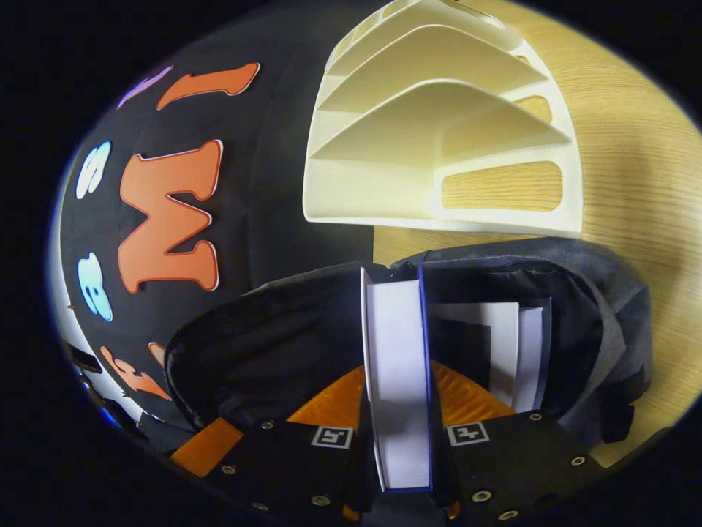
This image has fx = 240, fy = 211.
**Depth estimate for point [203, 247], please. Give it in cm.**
~45.8 cm

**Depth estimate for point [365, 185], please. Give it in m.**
~0.287 m

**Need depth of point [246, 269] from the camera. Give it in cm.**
~51.5 cm

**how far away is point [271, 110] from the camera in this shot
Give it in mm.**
~423 mm

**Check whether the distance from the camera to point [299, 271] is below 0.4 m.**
no

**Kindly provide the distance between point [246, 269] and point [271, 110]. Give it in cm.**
~43.4 cm

